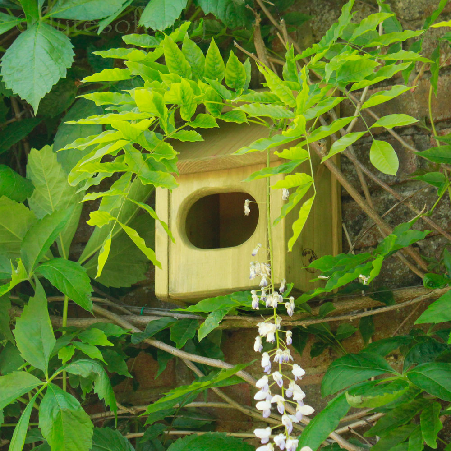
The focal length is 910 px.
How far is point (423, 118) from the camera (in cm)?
142.8
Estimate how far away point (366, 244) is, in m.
1.462
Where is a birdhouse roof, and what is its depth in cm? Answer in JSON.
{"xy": [221, 148], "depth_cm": 129.6}
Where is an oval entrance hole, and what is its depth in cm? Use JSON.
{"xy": [220, 221], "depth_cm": 150.6}
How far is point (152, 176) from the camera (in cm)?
108.6
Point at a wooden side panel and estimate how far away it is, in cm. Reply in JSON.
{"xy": [161, 243], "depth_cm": 133.2}
